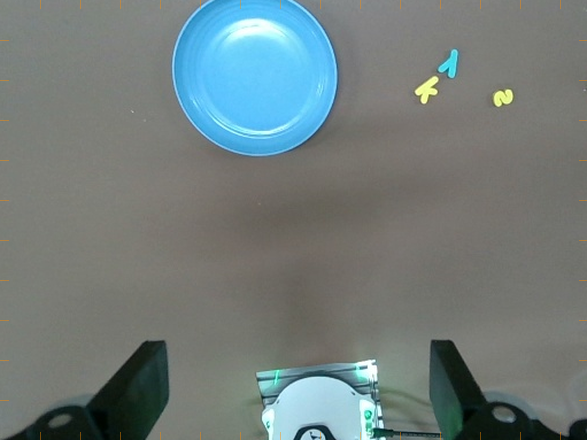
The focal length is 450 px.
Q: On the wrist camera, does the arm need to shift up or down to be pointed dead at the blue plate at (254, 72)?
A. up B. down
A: A
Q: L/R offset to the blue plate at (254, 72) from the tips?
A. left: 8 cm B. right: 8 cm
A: A
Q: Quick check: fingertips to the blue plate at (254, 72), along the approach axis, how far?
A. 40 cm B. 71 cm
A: A
